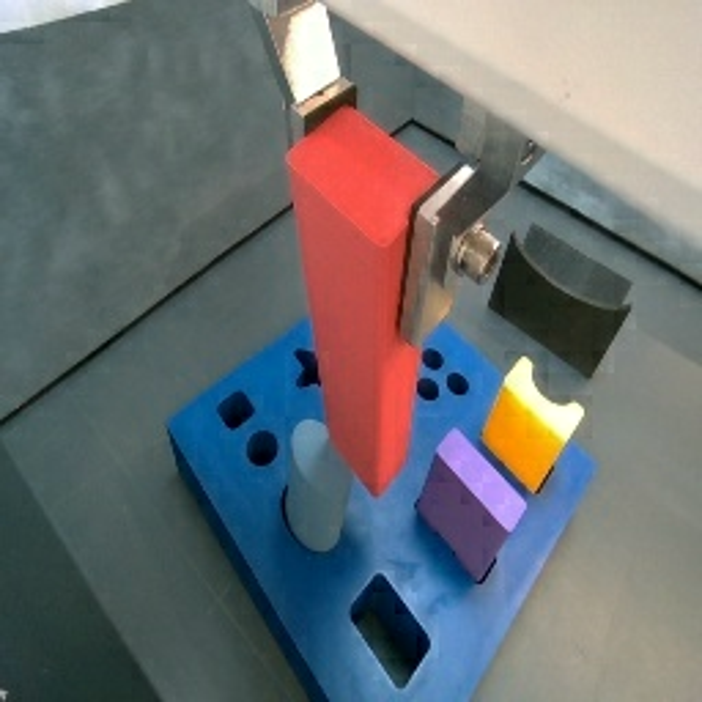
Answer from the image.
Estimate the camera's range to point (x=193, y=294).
About 0.447 meters
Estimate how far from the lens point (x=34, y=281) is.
About 0.362 meters
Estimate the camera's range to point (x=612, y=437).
About 0.402 meters
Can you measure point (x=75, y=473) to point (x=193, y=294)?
About 0.172 meters
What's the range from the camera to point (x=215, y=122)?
About 0.477 meters
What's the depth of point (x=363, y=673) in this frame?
About 0.233 meters
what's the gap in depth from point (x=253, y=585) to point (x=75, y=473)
About 0.060 meters
